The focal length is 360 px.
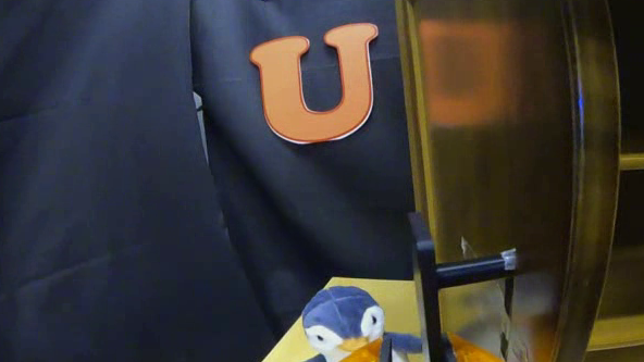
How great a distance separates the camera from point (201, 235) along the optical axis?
0.80 metres

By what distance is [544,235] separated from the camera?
99mm

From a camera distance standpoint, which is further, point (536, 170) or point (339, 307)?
point (339, 307)

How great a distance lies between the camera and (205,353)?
75.7cm

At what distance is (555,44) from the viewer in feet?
0.25

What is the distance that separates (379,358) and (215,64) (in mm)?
857

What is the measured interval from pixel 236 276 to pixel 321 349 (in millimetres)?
527

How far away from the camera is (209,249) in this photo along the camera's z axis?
2.678ft

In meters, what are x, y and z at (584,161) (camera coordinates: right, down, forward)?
(0.071, -0.007, 0.076)

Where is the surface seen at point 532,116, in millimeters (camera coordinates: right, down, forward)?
(70, -26, 101)

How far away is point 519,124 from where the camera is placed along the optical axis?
4.42 inches

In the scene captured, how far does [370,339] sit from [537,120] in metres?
0.36

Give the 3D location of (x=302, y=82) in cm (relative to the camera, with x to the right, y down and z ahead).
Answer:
(-5.4, -26.2, 79.6)

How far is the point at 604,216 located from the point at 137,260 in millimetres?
803

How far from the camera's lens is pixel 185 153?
30.81 inches

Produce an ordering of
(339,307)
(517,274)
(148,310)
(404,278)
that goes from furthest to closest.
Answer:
1. (404,278)
2. (148,310)
3. (339,307)
4. (517,274)

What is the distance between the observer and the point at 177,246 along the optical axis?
0.76 metres

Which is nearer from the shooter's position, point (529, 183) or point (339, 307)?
point (529, 183)

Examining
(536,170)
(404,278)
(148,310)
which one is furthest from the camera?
(404,278)

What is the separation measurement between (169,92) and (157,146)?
141mm

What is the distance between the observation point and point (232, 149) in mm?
877

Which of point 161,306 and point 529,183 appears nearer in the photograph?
point 529,183

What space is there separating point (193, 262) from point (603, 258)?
830mm
